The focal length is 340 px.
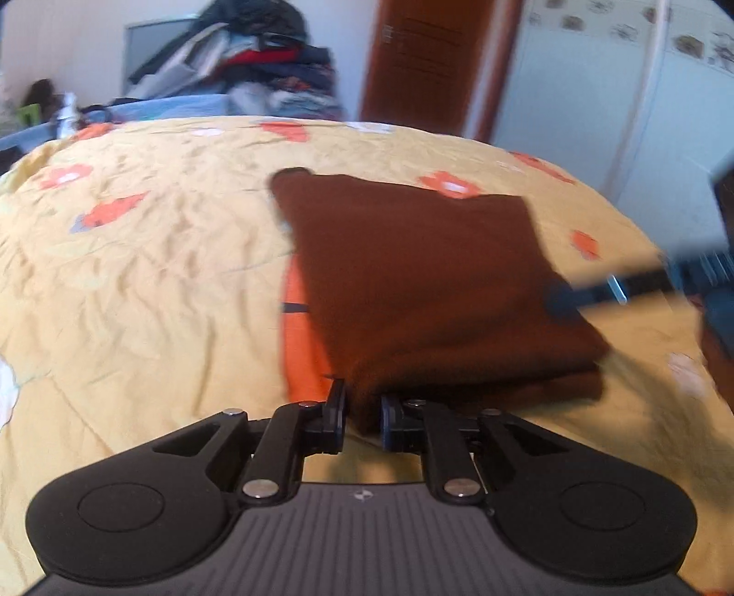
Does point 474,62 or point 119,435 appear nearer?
point 119,435

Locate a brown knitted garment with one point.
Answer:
[427, 284]

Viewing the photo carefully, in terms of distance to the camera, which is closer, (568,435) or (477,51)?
(568,435)

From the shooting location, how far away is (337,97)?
2.096 m

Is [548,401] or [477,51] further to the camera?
[477,51]

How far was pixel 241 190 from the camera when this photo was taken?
340 millimetres

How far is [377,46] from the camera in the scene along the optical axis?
74.11 inches

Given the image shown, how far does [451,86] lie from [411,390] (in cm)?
275.1

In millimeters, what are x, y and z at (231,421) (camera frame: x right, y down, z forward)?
(-36, 32, 87)

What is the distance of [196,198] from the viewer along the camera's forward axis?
0.313 metres

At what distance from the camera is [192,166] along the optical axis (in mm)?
373

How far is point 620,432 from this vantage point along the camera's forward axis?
0.582 feet

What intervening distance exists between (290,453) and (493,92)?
5.584ft

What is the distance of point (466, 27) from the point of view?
1855mm

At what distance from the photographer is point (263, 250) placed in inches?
10.46

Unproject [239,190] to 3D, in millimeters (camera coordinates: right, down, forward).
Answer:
(-133, -125, 342)

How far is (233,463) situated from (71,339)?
179mm

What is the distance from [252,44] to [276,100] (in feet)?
1.256
